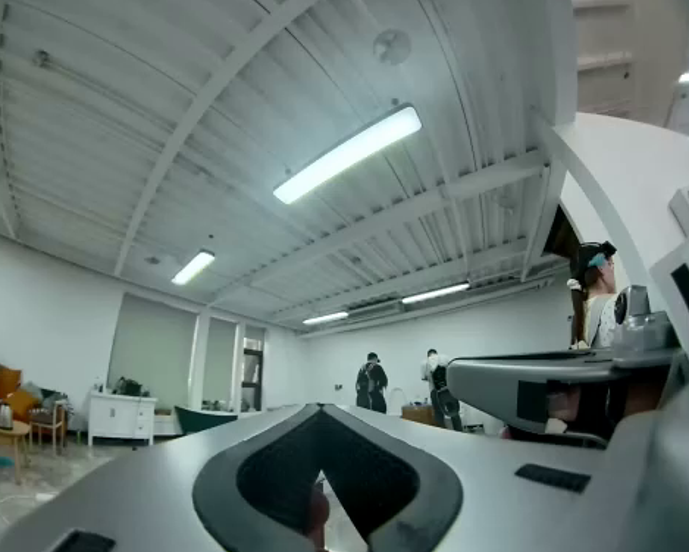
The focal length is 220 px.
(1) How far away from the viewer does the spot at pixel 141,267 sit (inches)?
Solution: 111.4in
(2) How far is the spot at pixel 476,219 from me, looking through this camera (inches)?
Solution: 101.7in
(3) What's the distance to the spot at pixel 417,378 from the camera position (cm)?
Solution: 451.3cm
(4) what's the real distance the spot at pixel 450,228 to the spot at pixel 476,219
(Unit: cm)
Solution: 34.8cm
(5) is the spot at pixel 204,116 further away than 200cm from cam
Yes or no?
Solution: no
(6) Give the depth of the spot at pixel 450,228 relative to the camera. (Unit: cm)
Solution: 273.0cm
